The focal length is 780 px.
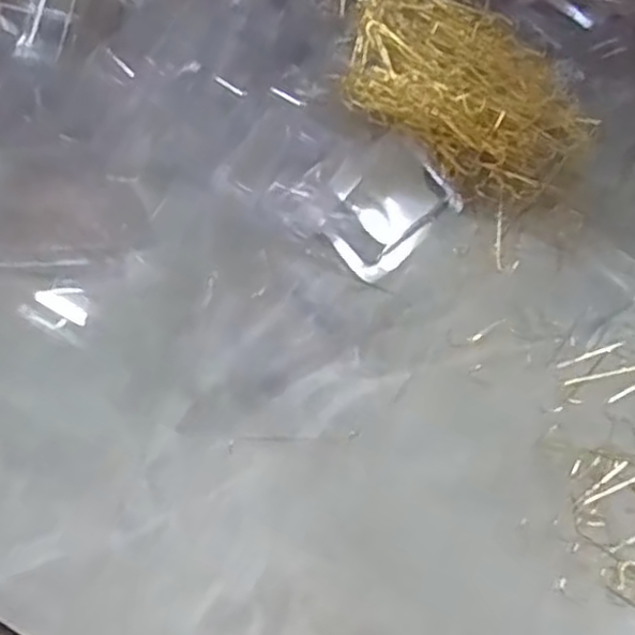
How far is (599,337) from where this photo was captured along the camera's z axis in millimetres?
439

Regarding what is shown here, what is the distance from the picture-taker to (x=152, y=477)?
0.379 m

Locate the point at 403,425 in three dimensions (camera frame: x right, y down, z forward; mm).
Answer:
(44, 56, 401)

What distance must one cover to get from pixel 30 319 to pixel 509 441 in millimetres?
266

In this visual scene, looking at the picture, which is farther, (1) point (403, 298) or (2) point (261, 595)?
(1) point (403, 298)

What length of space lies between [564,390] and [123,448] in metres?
0.233

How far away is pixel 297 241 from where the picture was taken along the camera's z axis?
46.5cm

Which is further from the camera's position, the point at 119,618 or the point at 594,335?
the point at 594,335

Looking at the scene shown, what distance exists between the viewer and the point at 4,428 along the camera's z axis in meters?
0.396

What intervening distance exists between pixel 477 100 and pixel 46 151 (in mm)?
265

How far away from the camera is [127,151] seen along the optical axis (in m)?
0.501

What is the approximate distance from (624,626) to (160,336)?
0.274m

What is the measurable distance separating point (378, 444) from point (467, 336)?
88 millimetres

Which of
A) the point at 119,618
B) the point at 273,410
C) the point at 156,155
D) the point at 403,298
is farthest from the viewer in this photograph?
the point at 156,155

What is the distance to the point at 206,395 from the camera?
409 mm

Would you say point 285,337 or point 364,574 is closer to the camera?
point 364,574

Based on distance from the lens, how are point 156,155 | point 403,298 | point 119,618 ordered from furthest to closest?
point 156,155 → point 403,298 → point 119,618

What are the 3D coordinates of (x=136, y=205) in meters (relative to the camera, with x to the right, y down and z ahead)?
(-0.111, -0.069, 0.485)

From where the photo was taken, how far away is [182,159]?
1.638 feet

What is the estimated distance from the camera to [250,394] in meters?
0.411

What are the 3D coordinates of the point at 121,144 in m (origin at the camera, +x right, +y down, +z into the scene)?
(-0.124, -0.110, 0.502)

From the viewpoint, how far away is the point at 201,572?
1.147 ft
